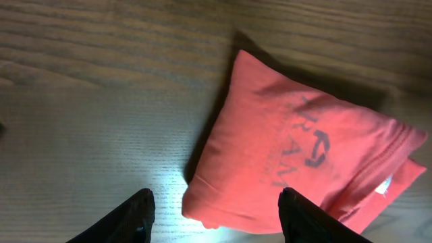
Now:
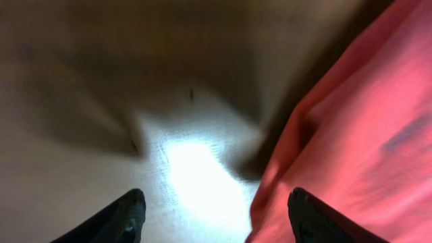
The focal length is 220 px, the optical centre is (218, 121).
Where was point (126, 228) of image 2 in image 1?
on the gripper
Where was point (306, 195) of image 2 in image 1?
on the gripper
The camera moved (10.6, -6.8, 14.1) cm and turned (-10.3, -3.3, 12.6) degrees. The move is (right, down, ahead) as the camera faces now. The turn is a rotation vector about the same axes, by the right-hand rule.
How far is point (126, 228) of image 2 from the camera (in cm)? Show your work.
In image 1: it moves with the camera, so can't triangulate
Depth ~ 7.8 cm
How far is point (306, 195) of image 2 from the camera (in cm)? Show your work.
In image 1: it moves with the camera, so can't triangulate
Depth ~ 8.3 cm
